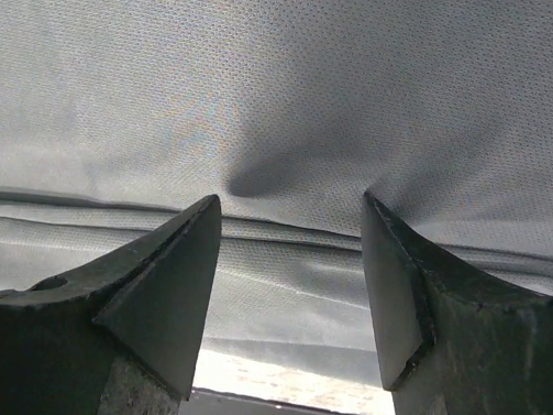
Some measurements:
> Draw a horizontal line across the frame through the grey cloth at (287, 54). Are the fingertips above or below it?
below
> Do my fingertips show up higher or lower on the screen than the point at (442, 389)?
higher
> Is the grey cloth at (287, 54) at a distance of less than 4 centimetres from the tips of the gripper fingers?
no
